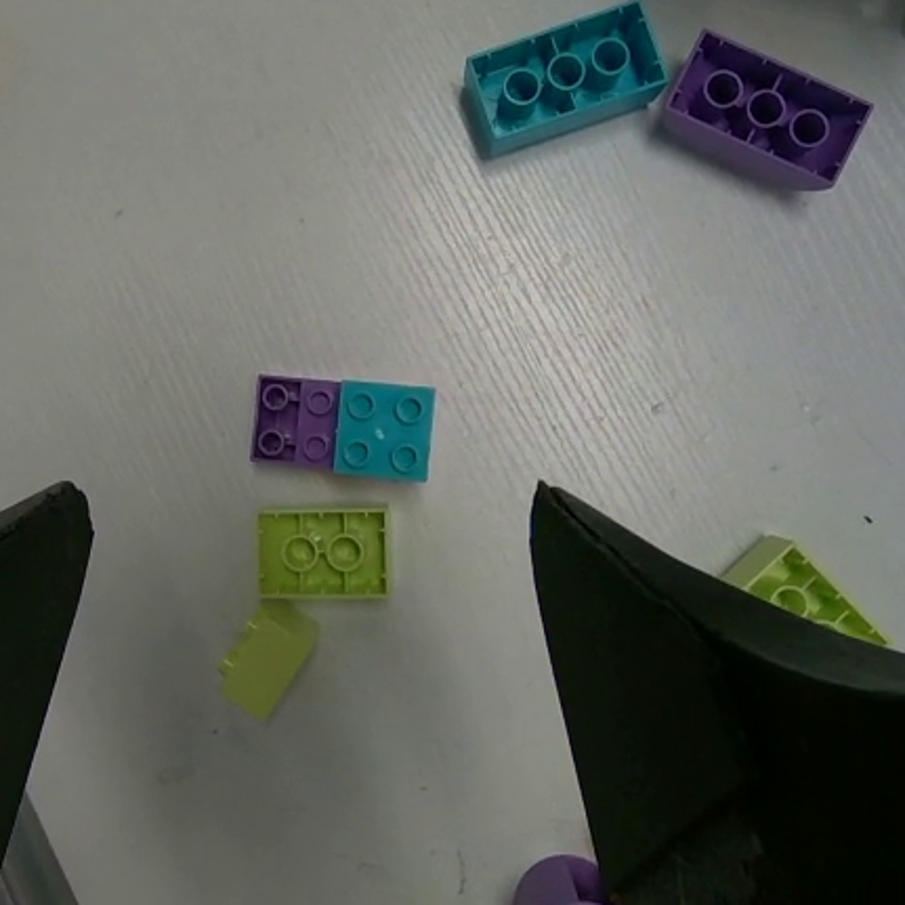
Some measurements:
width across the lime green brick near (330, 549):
0.031 meters
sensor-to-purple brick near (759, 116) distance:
0.293 meters
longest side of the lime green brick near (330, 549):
0.046 meters
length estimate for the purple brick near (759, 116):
0.064 meters
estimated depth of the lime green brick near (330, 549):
0.292 meters
